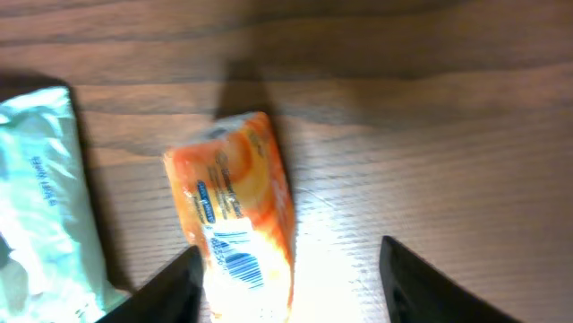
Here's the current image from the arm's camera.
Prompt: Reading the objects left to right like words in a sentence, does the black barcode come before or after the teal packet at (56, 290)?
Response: after

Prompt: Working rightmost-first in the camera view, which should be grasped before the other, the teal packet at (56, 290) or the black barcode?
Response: the black barcode

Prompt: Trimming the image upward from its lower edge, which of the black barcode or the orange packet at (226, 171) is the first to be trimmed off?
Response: the black barcode

